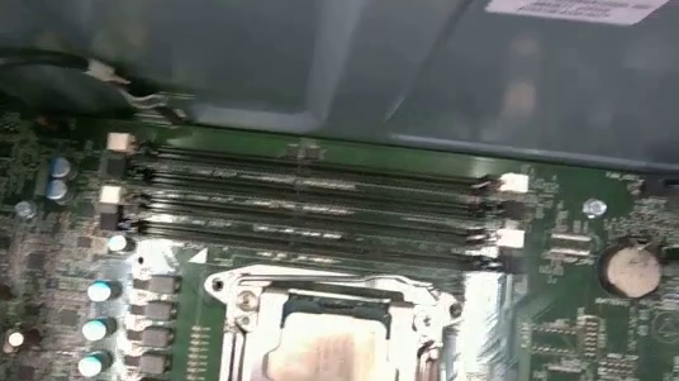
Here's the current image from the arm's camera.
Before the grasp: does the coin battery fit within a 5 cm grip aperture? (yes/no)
Yes.
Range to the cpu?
19.4 cm.
